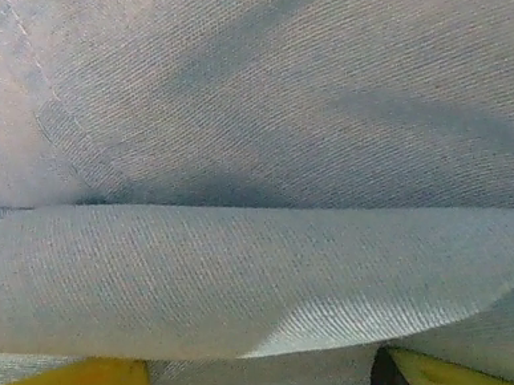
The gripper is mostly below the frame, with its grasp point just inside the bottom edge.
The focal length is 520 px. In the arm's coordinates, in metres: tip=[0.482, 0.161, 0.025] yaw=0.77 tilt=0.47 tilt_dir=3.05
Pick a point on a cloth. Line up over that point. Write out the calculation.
Cloth: pixel (237, 129)
Spot straight below the gripper: (264, 375)
Offset right in the image ≈ -0.007 m
Offset up in the image ≈ 0.044 m
Image right, in the arm's axes = (cos(yaw), sin(yaw)) = (cos(0.77), sin(0.77)) = (0.718, 0.696)
Image up, in the arm's axes = (-sin(yaw), cos(yaw)) = (-0.696, 0.718)
Move = offset right × image right + offset up × image up = -0.007 × (0.718, 0.696) + 0.044 × (-0.696, 0.718) = (-0.036, 0.027) m
Goal = tip + move = (0.482, 0.161) + (-0.036, 0.027) = (0.446, 0.188) m
Distance to move = √((-0.036)² + 0.027²) = 0.045 m
Already lined up (within 0.02 m)? 0.045 ≥ 0.02, so no
